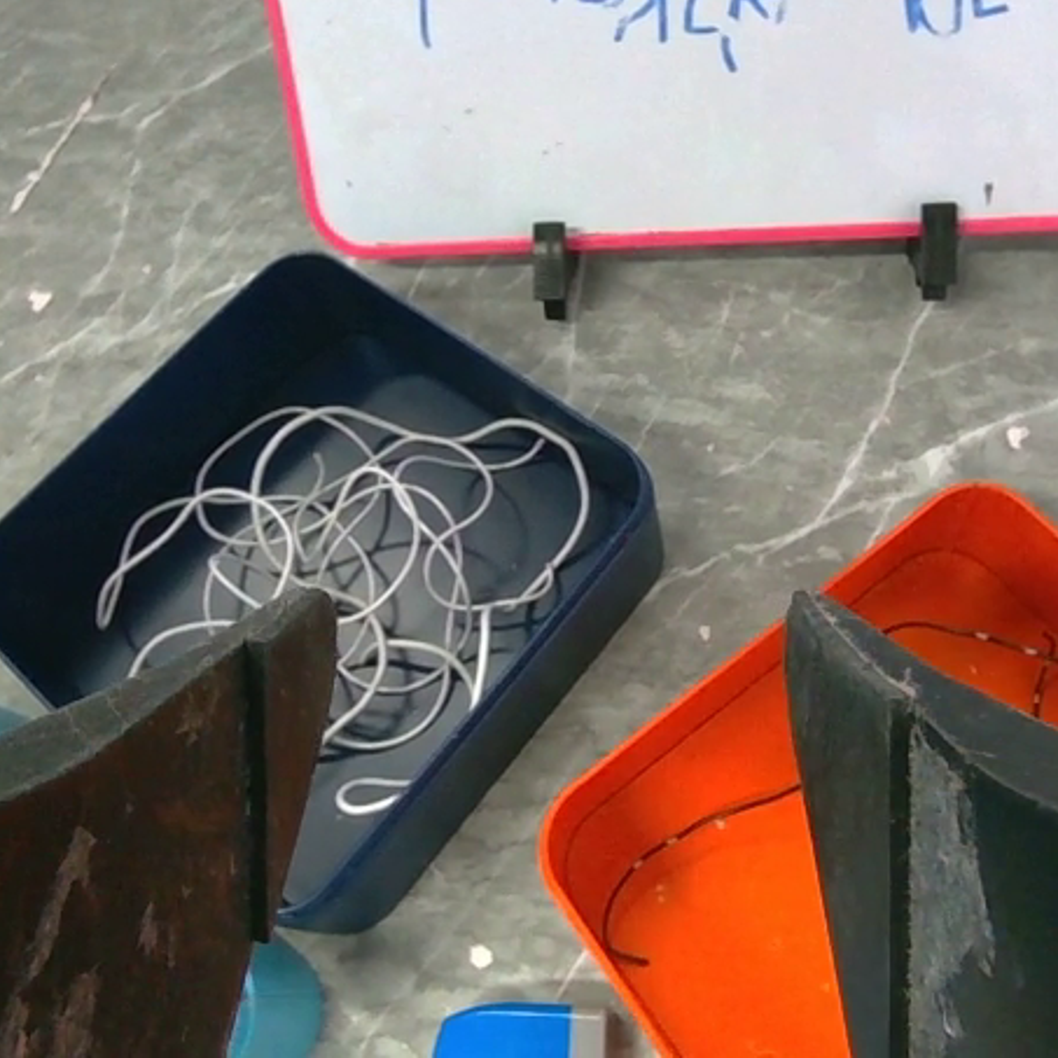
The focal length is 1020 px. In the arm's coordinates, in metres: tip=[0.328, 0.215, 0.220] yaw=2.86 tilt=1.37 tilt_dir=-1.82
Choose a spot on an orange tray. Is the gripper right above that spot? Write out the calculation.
Orange tray: pixel (972, 573)
Going straight down, the gripper lands at: (657, 847)
Error right in the picture ≈ 0.113 m
Error up in the picture ≈ 0.089 m
Picture right, in the arm's axes = (cos(yaw), sin(yaw)) = (cos(2.86), sin(2.86)) = (-0.961, 0.278)
Picture up, in the arm's axes = (-sin(yaw), cos(yaw)) = (-0.278, -0.961)
Move = error right × picture right + error up × picture up = 0.113 × (-0.961, 0.278) + 0.089 × (-0.278, -0.961) = (-0.133, -0.054) m
Goal = tip + move = (0.328, 0.215) + (-0.133, -0.054) = (0.195, 0.161) m
Distance to move = √((-0.133)² + (-0.054)²) = 0.144 m
Lined up (within 0.02 m)? 0.144 ≥ 0.02, so no
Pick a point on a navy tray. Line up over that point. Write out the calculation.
Navy tray: pixel (318, 339)
Going straight down, the gripper lands at: (657, 847)
Error right in the picture ≈ -0.138 m
Error up in the picture ≈ 0.205 m
Picture right, in the arm's axes = (cos(yaw), sin(yaw)) = (cos(2.86), sin(2.86)) = (-0.961, 0.278)
Picture up, in the arm's axes = (-sin(yaw), cos(yaw)) = (-0.278, -0.961)
Move = error right × picture right + error up × picture up = -0.138 × (-0.961, 0.278) + 0.205 × (-0.278, -0.961) = (0.076, -0.235) m
Goal = tip + move = (0.328, 0.215) + (0.076, -0.235) = (0.404, -0.020) m
Distance to move = √(0.076² + (-0.235)²) = 0.247 m
Lined up already (within 0.02 m)? 0.247 ≥ 0.02, so no
